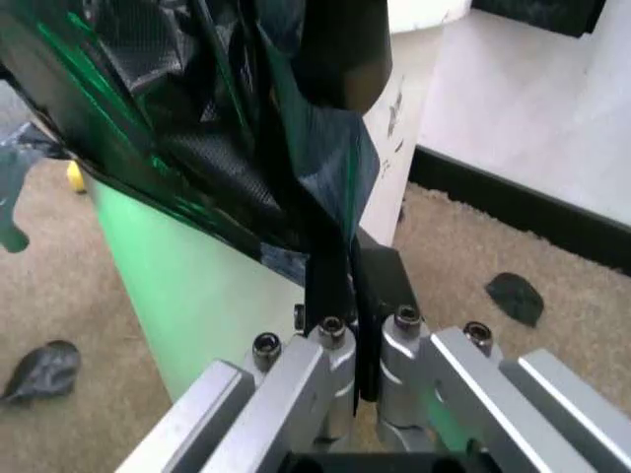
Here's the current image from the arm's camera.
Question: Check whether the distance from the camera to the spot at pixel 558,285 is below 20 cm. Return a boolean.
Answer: False

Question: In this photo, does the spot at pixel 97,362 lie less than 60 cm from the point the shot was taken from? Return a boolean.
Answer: True

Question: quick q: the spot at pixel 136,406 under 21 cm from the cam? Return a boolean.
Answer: False

